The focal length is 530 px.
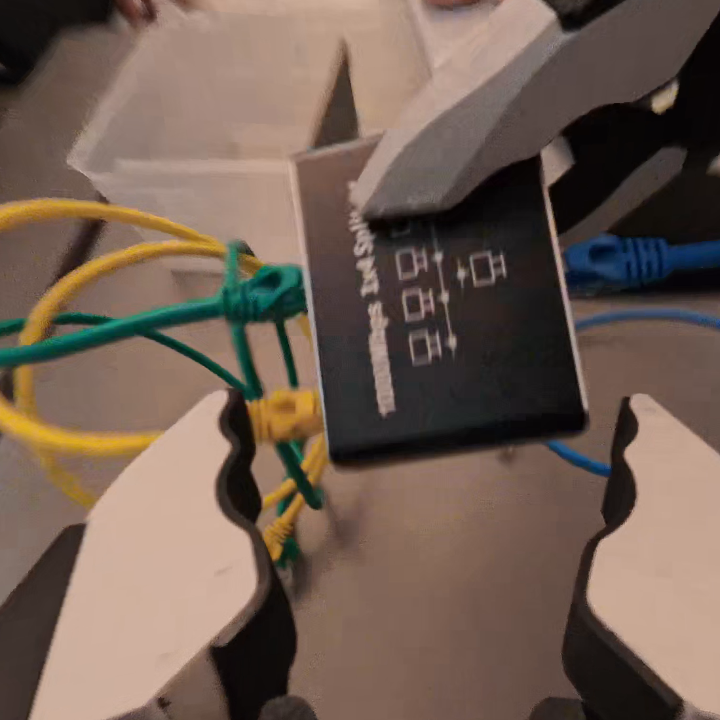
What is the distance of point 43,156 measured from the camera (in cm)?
60.9

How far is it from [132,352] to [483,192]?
0.360 meters

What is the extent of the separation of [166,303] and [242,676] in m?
0.417

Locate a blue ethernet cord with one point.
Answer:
(623, 259)

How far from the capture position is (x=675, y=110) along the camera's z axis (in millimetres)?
149

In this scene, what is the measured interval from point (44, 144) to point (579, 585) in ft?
2.277

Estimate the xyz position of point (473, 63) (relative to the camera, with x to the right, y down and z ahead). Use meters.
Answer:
(0.024, -0.058, 0.112)

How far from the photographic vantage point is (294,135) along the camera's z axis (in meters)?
0.563

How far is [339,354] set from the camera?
0.131 metres

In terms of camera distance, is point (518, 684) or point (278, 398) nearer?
point (278, 398)

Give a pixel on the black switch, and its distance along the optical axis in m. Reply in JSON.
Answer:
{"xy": [446, 314], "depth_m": 0.126}

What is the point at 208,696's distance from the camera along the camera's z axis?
63 mm

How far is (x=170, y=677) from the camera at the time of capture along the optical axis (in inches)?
2.48

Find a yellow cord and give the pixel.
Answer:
[285, 412]

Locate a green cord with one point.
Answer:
(262, 297)

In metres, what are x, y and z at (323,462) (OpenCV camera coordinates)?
(-0.021, 0.067, 0.333)

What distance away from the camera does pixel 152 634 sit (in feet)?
0.227

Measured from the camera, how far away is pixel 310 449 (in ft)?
1.123

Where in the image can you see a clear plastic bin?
(214,116)
